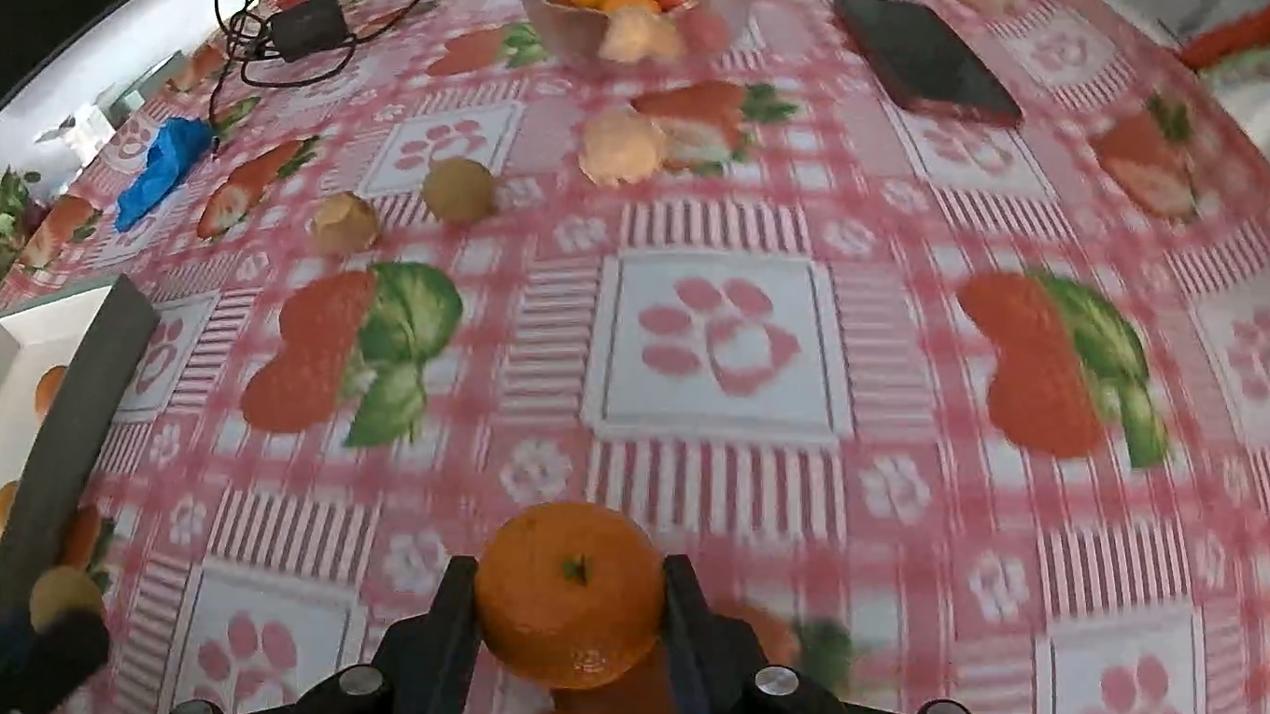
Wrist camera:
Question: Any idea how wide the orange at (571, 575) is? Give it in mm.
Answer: Approximately 34 mm.

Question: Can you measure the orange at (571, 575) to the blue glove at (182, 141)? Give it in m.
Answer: Approximately 0.428 m.

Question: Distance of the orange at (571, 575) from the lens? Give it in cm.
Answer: Approximately 9.7 cm.

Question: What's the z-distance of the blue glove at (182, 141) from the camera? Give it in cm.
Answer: Approximately 31.6 cm.

